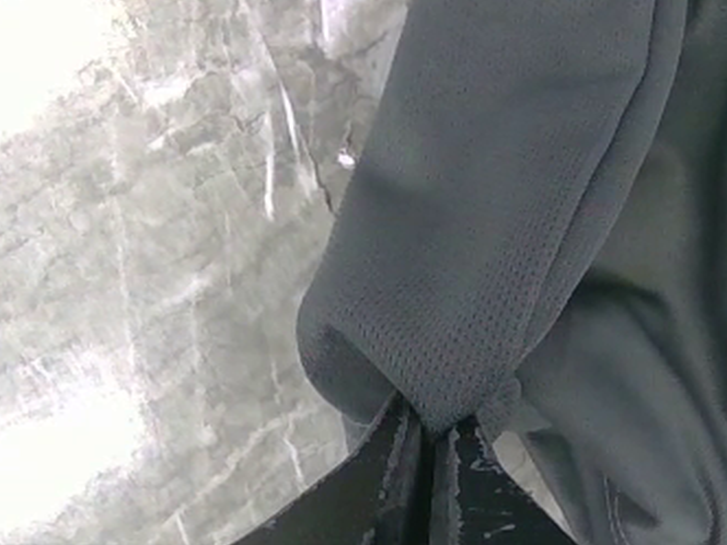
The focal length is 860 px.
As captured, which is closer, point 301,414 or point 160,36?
point 160,36

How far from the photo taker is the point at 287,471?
224 millimetres

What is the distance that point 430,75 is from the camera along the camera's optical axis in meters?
0.17

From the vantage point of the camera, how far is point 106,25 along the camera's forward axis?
0.644ft

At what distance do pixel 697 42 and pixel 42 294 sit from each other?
16.0 cm

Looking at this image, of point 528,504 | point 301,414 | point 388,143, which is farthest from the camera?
point 301,414

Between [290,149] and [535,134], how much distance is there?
0.219 ft

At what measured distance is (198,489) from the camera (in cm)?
22.1

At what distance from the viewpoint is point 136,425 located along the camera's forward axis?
216mm

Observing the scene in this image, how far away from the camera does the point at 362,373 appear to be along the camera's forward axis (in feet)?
0.48

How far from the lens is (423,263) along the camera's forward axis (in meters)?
0.15

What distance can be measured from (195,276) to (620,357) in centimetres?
10.5

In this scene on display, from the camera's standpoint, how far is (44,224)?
203mm

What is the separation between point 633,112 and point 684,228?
0.151 feet

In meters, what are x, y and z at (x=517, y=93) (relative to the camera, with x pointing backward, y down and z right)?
(-0.167, -0.035, 0.030)

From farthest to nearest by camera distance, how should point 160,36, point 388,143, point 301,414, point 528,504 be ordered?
point 301,414
point 160,36
point 388,143
point 528,504

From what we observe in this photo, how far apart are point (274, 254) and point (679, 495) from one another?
11.7 cm

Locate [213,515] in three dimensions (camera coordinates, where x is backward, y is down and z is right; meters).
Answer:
(-0.223, 0.063, -0.038)

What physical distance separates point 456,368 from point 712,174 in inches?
3.83

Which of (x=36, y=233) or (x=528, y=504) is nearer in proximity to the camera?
(x=528, y=504)

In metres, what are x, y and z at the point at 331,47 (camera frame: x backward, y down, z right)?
(-0.203, -0.052, -0.007)

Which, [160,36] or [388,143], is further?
[160,36]

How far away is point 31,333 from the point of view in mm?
208
